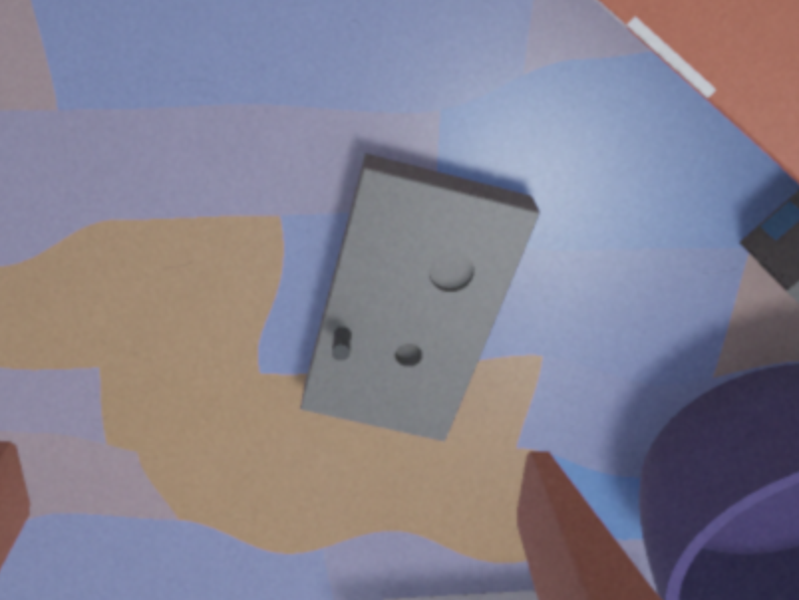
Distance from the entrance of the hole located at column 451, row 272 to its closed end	4 mm
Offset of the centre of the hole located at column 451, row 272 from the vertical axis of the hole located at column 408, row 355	39 mm
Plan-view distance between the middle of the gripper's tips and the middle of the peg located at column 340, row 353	70 mm
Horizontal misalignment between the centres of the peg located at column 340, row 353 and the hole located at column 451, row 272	49 mm
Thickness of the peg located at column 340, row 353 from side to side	7 mm
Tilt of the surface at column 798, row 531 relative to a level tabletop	0 degrees
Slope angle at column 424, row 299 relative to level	0 degrees
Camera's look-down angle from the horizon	62 degrees
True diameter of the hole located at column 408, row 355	11 mm
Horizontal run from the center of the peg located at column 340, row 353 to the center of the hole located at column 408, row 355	28 mm
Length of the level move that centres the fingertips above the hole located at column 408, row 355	84 mm
